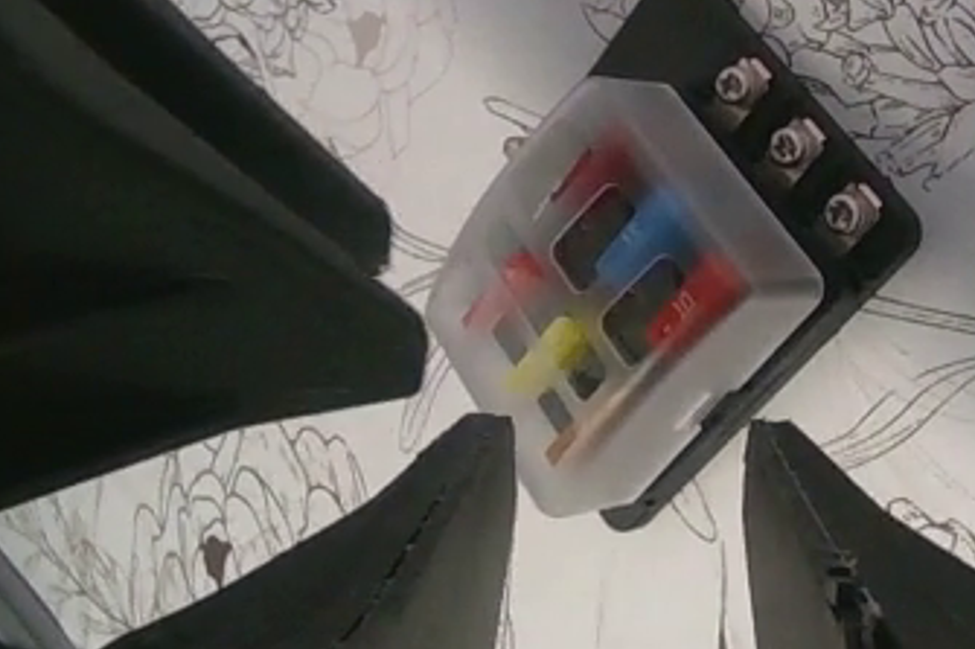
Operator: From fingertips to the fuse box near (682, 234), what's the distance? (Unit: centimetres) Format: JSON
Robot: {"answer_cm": 4.3}
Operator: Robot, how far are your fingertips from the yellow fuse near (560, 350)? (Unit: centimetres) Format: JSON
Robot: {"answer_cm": 4.5}
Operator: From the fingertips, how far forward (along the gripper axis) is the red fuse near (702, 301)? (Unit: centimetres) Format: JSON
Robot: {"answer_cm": 3.2}
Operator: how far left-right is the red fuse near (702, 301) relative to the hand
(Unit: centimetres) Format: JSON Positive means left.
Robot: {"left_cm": -1.5}
